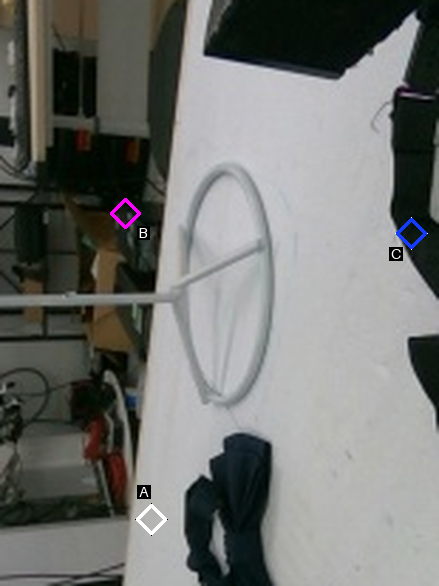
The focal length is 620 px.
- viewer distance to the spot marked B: 194 centimeters
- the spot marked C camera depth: 19 centimeters
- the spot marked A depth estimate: 52 centimeters
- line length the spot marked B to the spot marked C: 179 centimeters
